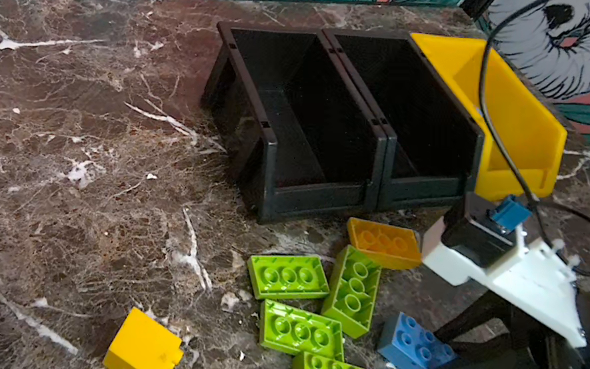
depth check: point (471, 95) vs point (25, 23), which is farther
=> point (471, 95)
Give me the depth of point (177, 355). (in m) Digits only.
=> 0.29
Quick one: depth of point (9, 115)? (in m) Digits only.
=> 0.35
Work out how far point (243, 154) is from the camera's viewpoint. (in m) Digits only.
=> 0.41
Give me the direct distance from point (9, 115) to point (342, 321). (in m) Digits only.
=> 0.33
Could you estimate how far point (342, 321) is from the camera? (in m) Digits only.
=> 0.38
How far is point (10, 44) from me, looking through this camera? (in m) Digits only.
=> 0.39
